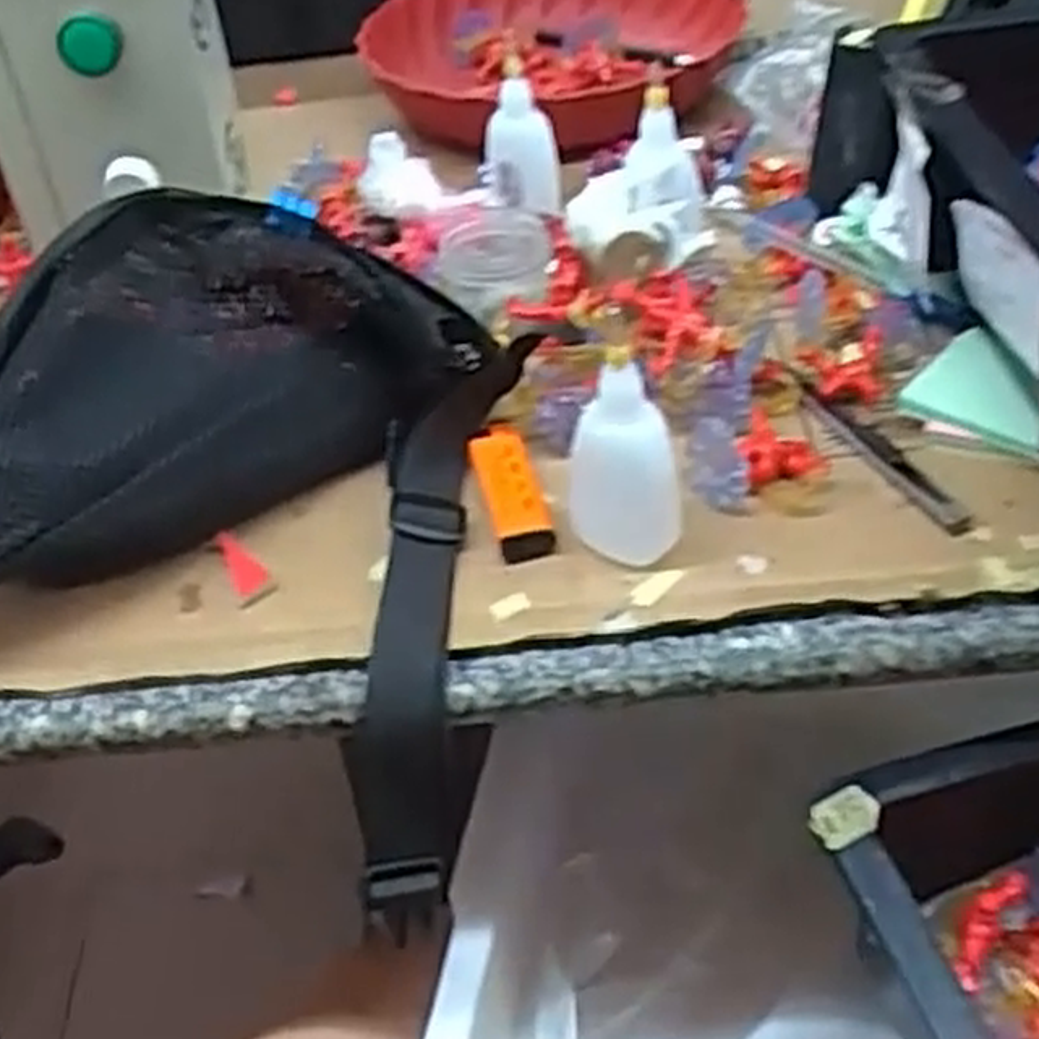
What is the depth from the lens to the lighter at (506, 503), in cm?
52.4
